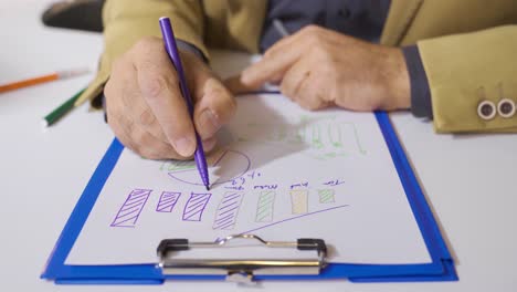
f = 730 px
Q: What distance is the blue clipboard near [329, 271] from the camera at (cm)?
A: Around 44.0 cm.
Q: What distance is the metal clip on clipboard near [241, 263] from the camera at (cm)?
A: Around 43.9 cm.
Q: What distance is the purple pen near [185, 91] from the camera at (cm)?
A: Around 52.6 cm.
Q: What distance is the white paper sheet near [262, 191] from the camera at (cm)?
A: Around 50.3 cm.
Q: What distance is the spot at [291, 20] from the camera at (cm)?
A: Around 73.8 cm.
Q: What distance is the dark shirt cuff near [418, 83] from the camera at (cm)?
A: Around 58.8 cm.
